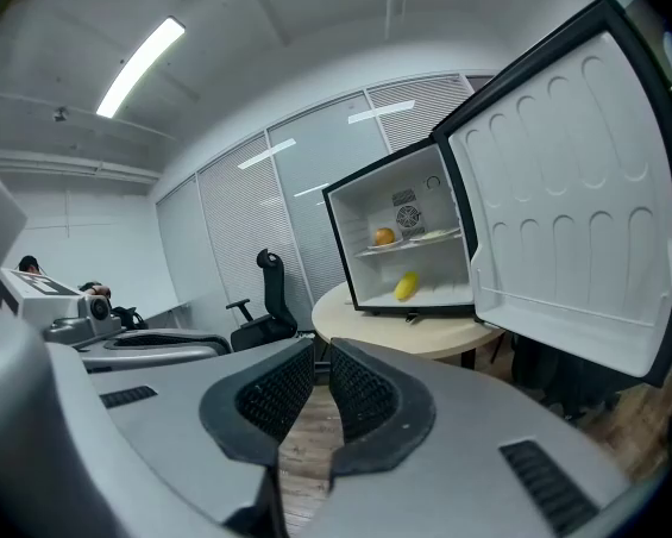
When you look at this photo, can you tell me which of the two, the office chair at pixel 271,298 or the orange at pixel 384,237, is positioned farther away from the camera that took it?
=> the office chair
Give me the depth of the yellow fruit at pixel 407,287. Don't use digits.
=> fifty-seven centimetres
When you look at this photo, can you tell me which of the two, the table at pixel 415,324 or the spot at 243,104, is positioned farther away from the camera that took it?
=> the spot at 243,104
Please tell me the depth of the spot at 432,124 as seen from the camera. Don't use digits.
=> one hundred twenty-five centimetres
